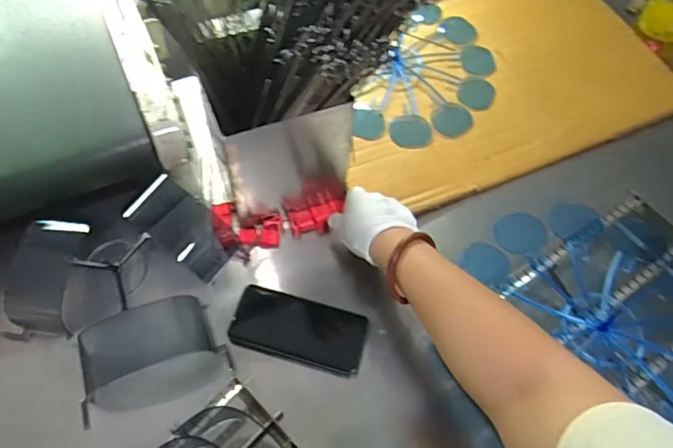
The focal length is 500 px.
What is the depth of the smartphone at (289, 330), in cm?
61.1
